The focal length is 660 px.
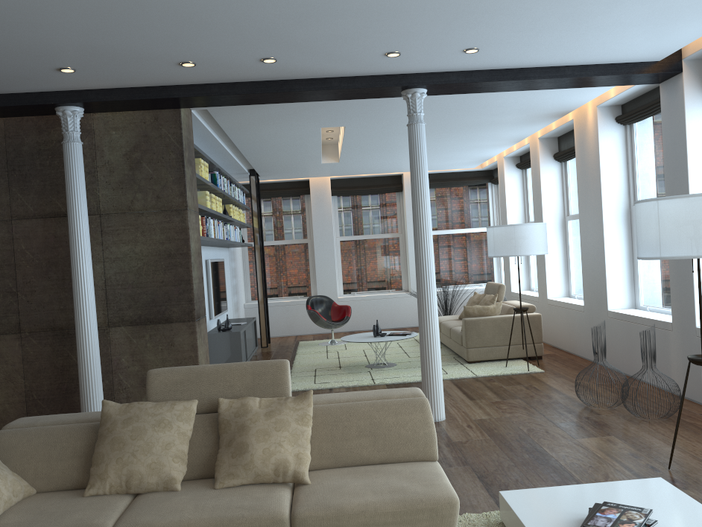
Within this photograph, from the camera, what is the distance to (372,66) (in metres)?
5.31

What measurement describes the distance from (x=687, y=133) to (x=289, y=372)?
165 inches

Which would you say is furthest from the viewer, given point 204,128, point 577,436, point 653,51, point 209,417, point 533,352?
point 533,352

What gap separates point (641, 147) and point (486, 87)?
249cm

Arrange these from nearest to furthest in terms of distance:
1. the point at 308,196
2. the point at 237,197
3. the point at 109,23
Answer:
the point at 109,23, the point at 237,197, the point at 308,196

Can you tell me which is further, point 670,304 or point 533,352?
point 533,352

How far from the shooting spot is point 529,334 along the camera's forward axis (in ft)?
27.5

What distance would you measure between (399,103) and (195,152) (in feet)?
6.98

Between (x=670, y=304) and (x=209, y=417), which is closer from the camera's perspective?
(x=209, y=417)

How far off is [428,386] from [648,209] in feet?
8.34

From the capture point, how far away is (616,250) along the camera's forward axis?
7.50 metres

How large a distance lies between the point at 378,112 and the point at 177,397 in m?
4.37

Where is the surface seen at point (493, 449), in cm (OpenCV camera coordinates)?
(106, 137, 486)

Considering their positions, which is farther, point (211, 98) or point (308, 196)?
point (308, 196)

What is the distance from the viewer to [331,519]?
295 centimetres

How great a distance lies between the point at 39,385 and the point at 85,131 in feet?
7.49

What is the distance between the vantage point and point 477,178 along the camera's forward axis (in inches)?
516

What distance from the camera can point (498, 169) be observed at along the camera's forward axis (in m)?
11.7

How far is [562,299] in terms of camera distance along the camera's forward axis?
30.5 feet

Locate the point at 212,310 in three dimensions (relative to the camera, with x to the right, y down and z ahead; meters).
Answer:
(-1.87, 0.63, 8.91)

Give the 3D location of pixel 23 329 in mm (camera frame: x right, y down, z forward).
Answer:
(-2902, 582, 5901)

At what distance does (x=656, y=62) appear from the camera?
18.6 feet

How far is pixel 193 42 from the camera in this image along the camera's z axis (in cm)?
448
